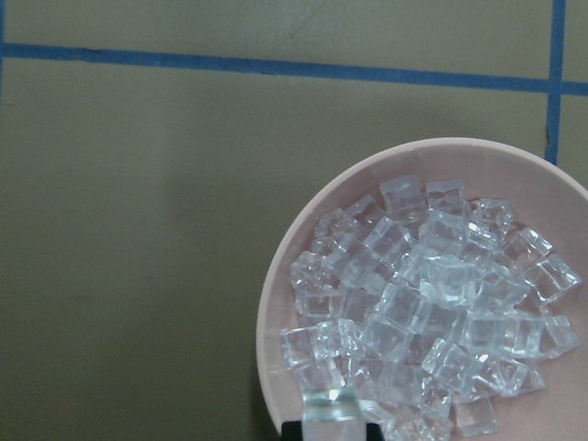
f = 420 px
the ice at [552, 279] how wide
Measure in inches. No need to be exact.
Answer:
That'd be about 1 in.
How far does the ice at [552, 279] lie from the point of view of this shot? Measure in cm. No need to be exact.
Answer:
It's roughly 26 cm from the lens.
